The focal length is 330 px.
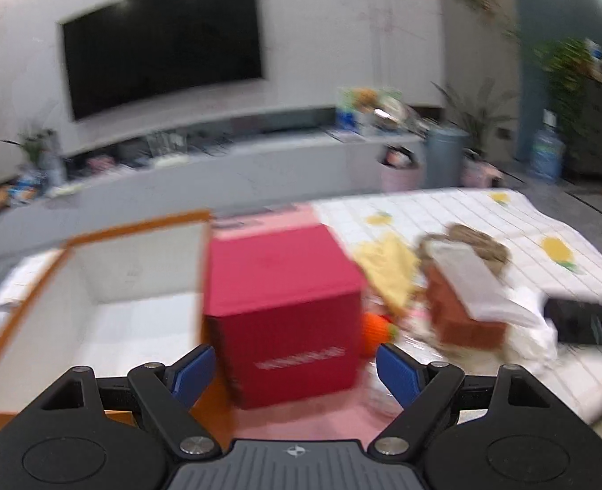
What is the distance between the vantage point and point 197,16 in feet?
4.675

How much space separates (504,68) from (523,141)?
627mm

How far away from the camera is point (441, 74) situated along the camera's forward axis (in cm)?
189.5

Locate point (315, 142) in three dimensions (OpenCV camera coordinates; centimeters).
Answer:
(8.2, -57.8, 180.0)

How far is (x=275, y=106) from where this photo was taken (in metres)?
1.848

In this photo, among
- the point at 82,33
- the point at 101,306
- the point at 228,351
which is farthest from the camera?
the point at 82,33

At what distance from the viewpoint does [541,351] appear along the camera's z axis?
0.936 ft

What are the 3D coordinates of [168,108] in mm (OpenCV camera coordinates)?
(-764, -812, 1716)

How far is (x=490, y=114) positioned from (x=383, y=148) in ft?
3.555

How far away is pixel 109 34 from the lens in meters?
1.347

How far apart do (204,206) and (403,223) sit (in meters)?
1.395

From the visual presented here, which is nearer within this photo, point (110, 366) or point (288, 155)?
point (110, 366)

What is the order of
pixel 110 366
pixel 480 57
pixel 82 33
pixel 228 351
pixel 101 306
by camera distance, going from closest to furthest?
1. pixel 228 351
2. pixel 110 366
3. pixel 101 306
4. pixel 82 33
5. pixel 480 57

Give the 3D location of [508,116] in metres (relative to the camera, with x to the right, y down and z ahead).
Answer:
(1.614, -1.033, 2.085)

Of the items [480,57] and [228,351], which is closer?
[228,351]

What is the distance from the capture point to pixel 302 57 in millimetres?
1727

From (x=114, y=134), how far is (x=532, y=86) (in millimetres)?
3071

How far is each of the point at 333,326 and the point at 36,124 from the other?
2294 mm

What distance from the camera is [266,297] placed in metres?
0.247

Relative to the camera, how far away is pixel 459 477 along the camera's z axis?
4.5 cm

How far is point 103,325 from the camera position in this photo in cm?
39.2

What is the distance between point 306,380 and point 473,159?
6.529 feet

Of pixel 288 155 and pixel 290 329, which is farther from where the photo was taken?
pixel 288 155
